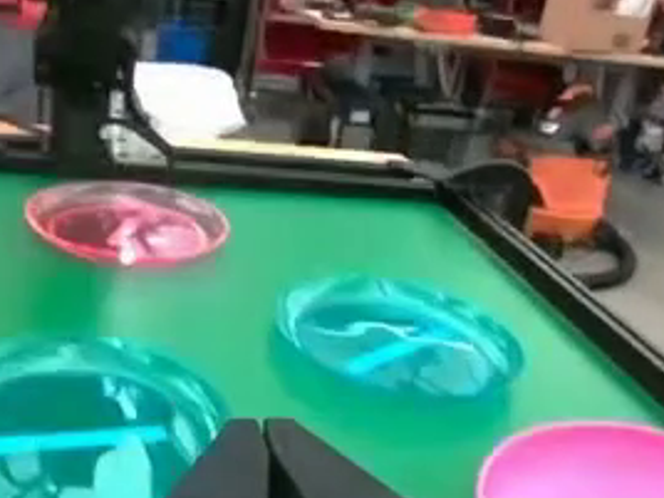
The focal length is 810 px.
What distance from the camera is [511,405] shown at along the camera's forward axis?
0.482 m

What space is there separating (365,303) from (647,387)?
178 millimetres

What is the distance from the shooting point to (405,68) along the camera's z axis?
3.350m

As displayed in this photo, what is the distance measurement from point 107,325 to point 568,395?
0.915ft

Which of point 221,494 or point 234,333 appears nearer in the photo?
point 221,494

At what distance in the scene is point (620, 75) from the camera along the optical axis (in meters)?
3.445

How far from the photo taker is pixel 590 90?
326.4 centimetres

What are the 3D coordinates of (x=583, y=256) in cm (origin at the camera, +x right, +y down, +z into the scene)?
(91.4, 3.7, 324.5)

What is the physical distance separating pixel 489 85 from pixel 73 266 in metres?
3.144

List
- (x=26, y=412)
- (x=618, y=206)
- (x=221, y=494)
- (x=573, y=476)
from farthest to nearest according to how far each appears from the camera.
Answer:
(x=618, y=206) > (x=573, y=476) > (x=26, y=412) > (x=221, y=494)

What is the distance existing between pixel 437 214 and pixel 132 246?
32.3cm

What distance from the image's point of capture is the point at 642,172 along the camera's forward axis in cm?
441.1

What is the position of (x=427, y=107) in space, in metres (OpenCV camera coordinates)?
(0.328, -0.512, 3.121)

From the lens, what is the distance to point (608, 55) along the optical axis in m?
3.208

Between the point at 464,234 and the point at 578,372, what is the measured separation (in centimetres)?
23.9

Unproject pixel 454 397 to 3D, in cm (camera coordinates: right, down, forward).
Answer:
(6.6, 8.4, 47.0)

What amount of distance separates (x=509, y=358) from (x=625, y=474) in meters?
0.115

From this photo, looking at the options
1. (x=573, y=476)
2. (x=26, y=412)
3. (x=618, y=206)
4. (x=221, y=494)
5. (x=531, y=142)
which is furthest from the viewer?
(x=618, y=206)

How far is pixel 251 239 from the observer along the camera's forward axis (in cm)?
64.9

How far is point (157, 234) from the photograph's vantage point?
0.614 meters

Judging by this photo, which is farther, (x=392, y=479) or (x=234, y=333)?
(x=234, y=333)

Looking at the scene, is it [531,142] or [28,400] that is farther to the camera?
[531,142]

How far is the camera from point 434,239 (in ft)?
2.381
